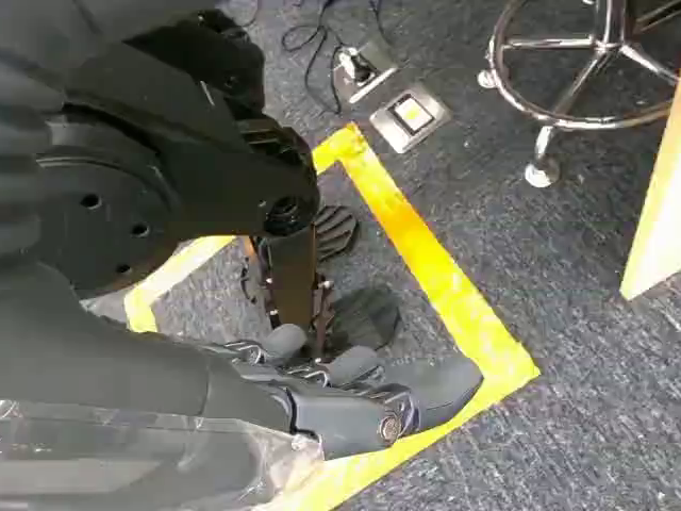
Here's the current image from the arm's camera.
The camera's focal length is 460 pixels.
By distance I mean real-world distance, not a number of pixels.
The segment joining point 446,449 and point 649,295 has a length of 31.0 cm.
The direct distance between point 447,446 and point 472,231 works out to 29.5 cm.
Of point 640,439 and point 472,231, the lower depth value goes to point 640,439.
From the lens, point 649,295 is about 55.0 cm away.
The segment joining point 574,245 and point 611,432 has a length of 23.3 cm.
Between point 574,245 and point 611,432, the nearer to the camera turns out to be point 611,432.
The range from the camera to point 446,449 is 56.1 cm.
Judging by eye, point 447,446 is 56.1 cm from the camera.
